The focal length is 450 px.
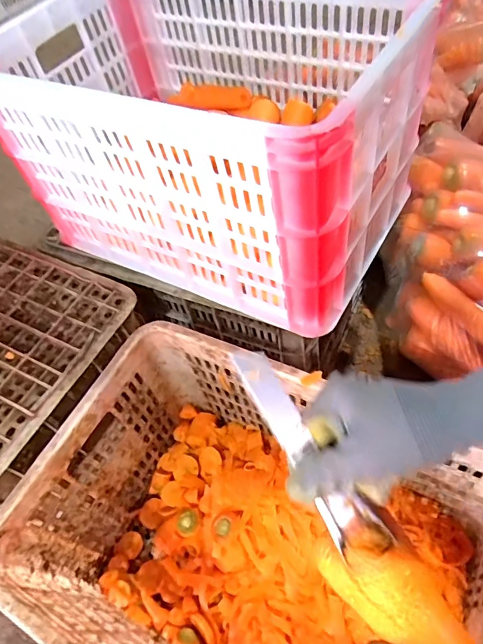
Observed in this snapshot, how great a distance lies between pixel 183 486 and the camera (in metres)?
0.690

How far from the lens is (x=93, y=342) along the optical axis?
0.611m

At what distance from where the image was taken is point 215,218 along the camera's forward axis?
0.503 m

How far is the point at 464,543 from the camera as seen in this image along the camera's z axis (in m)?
0.589

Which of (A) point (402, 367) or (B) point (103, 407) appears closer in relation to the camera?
(B) point (103, 407)

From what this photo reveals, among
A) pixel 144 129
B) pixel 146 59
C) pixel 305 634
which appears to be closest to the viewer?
pixel 144 129

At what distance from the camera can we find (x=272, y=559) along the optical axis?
56.4 cm

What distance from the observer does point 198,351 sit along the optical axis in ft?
1.955

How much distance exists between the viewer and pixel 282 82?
678mm

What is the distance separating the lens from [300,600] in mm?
543

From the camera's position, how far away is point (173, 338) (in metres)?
0.606

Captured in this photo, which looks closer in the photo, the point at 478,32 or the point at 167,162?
the point at 167,162

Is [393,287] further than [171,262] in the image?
Yes

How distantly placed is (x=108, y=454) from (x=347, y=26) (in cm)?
64.7

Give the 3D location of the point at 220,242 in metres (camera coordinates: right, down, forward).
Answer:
(-0.025, -0.095, 0.535)

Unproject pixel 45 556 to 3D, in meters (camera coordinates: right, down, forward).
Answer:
(-0.248, 0.297, 0.565)

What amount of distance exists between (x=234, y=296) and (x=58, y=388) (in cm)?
25.7

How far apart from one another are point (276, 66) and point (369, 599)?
67.5 centimetres

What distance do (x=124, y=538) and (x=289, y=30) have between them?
783mm

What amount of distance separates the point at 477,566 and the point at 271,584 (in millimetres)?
259

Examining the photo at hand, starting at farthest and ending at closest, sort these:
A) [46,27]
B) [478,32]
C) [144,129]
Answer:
[478,32]
[46,27]
[144,129]

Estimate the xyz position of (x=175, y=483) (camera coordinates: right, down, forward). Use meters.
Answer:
(-0.104, 0.254, 0.700)

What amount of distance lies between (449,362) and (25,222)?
1034 millimetres
